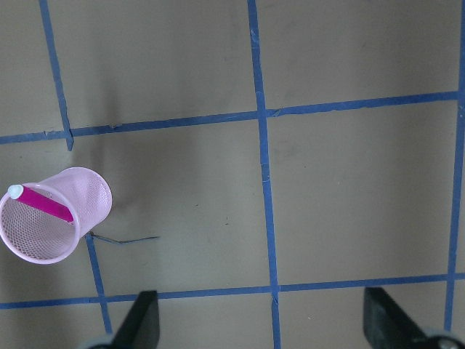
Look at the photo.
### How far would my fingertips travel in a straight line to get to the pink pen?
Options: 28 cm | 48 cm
28 cm

